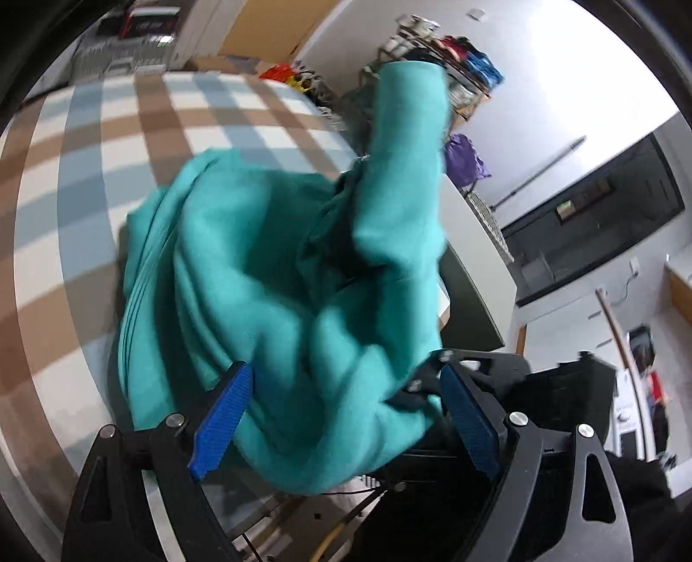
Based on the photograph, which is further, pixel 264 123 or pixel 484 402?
pixel 264 123

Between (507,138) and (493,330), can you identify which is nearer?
(493,330)

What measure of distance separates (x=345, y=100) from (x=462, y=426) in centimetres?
175.2

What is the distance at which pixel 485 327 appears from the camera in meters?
0.474

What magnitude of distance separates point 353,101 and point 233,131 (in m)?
1.344

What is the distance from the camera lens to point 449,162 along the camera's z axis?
111.4 cm

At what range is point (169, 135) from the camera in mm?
245

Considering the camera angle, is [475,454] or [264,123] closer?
[475,454]

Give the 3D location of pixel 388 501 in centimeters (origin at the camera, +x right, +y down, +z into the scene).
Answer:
(2.8, 13.4, 13.3)

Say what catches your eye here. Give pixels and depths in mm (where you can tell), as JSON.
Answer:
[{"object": "shoe rack", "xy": [454, 56]}, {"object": "teal sweatshirt", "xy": [268, 277]}, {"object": "checked table", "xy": [87, 182]}, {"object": "suitcase", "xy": [113, 56]}, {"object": "purple bag", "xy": [463, 160], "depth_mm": 1067}]

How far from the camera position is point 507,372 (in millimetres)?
156

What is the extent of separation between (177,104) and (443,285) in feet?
1.887

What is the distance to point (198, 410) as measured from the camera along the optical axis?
70 millimetres

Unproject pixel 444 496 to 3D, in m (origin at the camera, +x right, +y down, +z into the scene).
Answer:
(0.066, 0.132, 0.129)

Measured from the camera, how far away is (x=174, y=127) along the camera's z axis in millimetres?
253

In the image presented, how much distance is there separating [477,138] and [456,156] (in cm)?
28.0

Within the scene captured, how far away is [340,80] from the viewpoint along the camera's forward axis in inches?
55.37

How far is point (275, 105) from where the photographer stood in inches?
16.54
